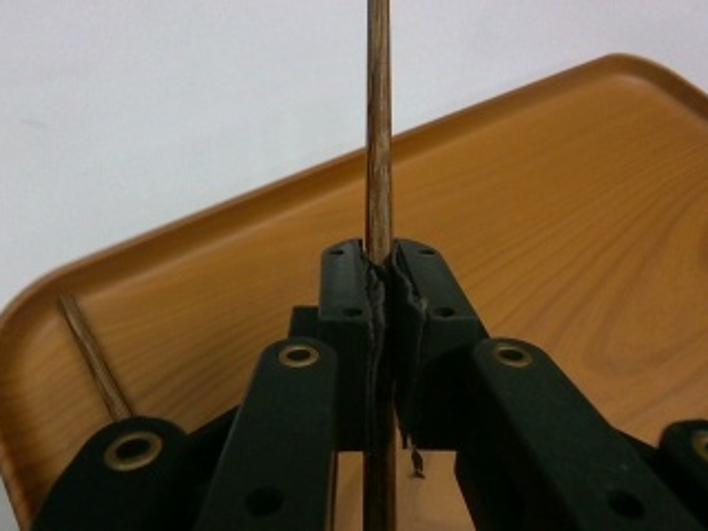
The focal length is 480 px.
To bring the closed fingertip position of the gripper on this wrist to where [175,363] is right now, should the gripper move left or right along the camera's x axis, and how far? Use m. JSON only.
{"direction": "left", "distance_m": 0.060}

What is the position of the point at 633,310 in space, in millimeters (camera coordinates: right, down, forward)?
(113, 18, 199)

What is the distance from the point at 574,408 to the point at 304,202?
14.6 centimetres

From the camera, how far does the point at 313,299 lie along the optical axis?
0.170 metres

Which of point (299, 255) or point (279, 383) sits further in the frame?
point (299, 255)

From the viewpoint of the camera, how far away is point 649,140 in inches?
10.73

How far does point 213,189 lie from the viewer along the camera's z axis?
0.193 m

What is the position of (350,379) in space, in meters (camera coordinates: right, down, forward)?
(-0.001, 0.019, 0.080)

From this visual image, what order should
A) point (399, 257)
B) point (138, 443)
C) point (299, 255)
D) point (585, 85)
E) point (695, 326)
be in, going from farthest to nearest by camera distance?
point (585, 85) → point (695, 326) → point (299, 255) → point (399, 257) → point (138, 443)

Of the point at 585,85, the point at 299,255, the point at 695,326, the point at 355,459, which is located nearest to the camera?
the point at 355,459

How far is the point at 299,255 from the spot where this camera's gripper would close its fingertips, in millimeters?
71

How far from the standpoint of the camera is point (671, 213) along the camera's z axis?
24.0 cm

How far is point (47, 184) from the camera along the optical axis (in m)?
0.178

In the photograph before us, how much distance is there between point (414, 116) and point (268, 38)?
3.61 inches

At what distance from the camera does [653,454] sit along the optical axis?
2.47 inches

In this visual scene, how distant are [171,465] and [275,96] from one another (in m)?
0.209

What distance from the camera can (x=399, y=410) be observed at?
8.9cm

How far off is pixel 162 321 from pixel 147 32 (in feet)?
0.561

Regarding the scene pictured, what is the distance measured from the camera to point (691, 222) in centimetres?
23.9

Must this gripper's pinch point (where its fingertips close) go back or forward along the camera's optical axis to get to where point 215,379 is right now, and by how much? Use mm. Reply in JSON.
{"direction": "forward", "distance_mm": 33}

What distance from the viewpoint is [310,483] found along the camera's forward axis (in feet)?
0.164

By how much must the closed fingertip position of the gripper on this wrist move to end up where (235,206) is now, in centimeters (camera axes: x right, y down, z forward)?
(-4.8, -2.9, 6.1)

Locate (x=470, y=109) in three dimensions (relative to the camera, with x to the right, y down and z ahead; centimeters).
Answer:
(5.6, -7.6, 23.7)

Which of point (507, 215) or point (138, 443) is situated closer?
point (138, 443)

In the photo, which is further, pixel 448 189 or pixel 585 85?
pixel 585 85

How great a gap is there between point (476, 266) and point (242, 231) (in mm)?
93
